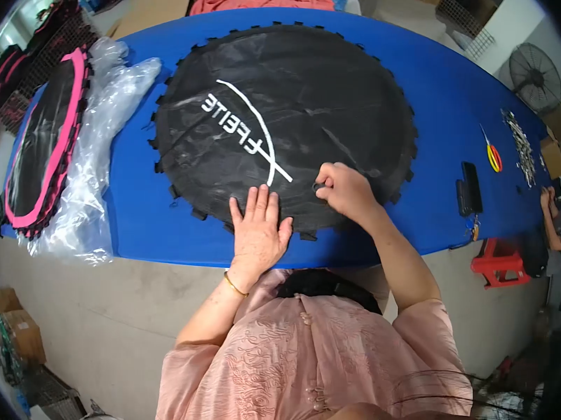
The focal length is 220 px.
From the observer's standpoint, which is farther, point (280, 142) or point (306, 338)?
point (280, 142)

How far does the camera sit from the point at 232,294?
371 mm

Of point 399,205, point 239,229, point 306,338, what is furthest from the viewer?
point 399,205

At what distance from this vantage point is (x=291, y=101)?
530mm

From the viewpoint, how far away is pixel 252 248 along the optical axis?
1.279 ft

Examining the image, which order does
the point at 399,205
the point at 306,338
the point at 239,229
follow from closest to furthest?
the point at 306,338 < the point at 239,229 < the point at 399,205

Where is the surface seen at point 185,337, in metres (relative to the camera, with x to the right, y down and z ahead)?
(-0.186, 0.254, 0.343)

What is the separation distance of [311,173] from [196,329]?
404 mm

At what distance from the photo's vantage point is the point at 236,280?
1.249 ft

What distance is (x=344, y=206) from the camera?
14.60 inches

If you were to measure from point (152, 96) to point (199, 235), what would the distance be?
0.445 m

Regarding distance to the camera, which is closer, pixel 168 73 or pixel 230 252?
pixel 230 252

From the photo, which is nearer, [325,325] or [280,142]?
[325,325]

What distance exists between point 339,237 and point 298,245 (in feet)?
0.294

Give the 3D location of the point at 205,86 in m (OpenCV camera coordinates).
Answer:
(-0.212, -0.352, 0.513)

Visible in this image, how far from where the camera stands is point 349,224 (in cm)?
44.1

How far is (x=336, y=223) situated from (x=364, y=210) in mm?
101

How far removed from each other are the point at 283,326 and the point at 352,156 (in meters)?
0.406

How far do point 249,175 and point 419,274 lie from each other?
0.395m

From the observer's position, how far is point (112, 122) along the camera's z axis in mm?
457

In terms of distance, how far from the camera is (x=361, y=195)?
0.346 meters

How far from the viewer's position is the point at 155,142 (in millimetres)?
462

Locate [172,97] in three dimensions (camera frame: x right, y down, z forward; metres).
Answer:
(-0.301, -0.314, 0.490)
